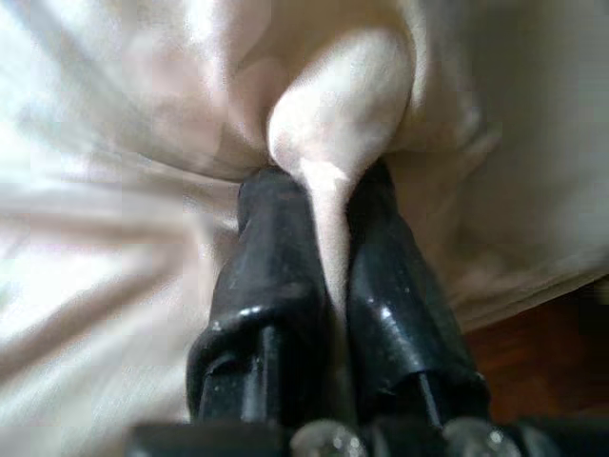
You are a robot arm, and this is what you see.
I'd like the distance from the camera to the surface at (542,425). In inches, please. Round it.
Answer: That's 2in.
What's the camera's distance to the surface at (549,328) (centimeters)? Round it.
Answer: The surface at (549,328) sits about 89cm away.
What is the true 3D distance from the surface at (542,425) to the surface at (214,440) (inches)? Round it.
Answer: They're about 2in apart.
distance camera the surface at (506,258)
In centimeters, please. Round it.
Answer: Estimated at 17cm.
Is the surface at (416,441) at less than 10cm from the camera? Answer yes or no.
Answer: yes
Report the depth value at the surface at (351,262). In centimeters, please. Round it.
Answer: The surface at (351,262) sits about 6cm away.
